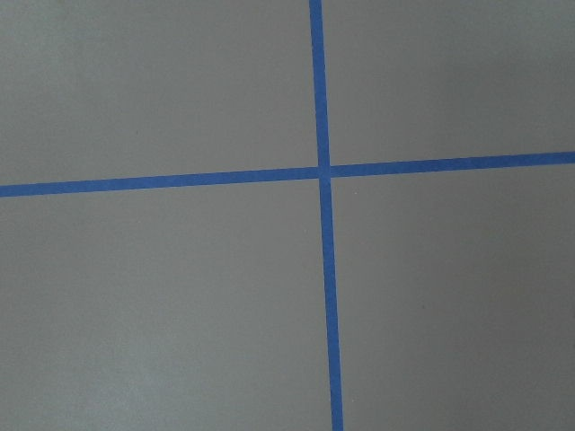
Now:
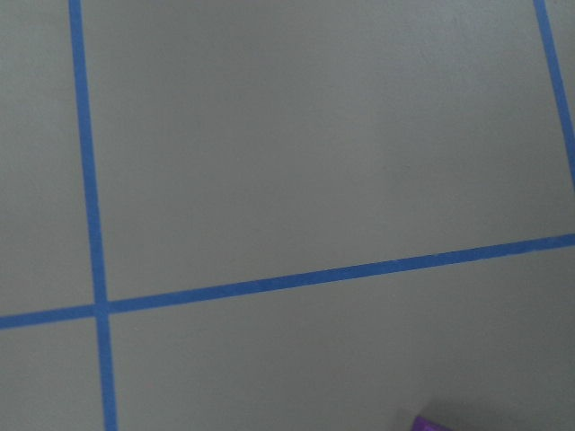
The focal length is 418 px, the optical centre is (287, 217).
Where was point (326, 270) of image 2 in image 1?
[539, 153]
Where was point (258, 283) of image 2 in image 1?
[472, 160]
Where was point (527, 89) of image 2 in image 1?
out of view
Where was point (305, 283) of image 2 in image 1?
[517, 164]
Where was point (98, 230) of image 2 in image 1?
[325, 98]
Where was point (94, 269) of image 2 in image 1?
[320, 135]
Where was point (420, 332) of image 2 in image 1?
out of view
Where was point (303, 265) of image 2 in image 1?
[517, 146]
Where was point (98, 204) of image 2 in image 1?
[326, 72]
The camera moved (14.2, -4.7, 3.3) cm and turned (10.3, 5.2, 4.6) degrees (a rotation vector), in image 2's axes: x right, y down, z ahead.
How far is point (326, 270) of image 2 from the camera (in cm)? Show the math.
In image 1: (539, 153)
Lens distortion: small
With the camera's turn undone = (539, 153) rotated by (-10.3, -5.2, -4.6) degrees = (484, 213)
Parallax in x = 484 - 326 = 158 px
Pixels from centre = 484 - 287 = 197 px
Depth = (focal length * move right - pixels from centre * move ahead) / parallax = (418 * 14.2 - 197 * 3.3) / 158 = (5935.6 - 650.1) / 158 = 5285.5 / 158 = 33.5 cm
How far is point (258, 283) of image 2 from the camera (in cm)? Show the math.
In image 1: (472, 160)
Lens distortion: small
With the camera's turn undone = (472, 160) rotated by (-10.3, -5.2, -4.6) degrees = (425, 224)
Parallax in x = 425 - 258 = 167 px
Pixels from centre = 425 - 287 = 138 px
Depth = (focal length * move right - pixels from centre * move ahead) / parallax = (418 * 14.2 - 138 * 3.3) / 167 = (5935.6 - 455.4) / 167 = 5480.2 / 167 = 32.8 cm
